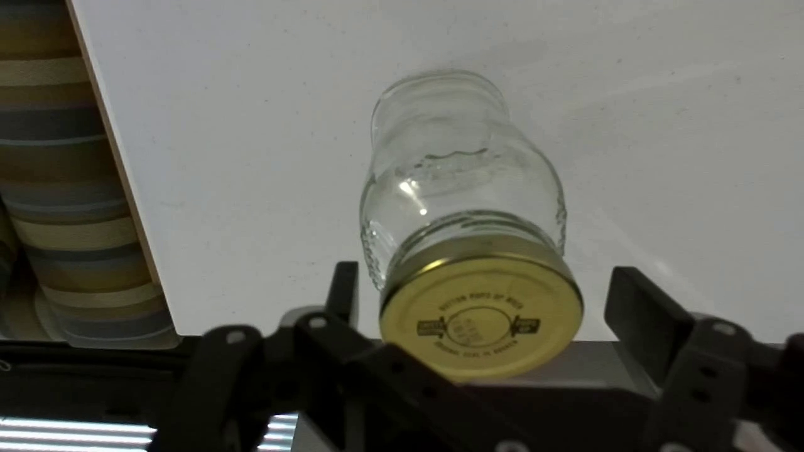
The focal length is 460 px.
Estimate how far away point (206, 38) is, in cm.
26.7
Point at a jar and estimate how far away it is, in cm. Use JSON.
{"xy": [465, 212], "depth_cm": 18.1}
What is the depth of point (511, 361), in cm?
17.5
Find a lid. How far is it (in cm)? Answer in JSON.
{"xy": [481, 314], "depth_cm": 16.7}
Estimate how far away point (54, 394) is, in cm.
72.1
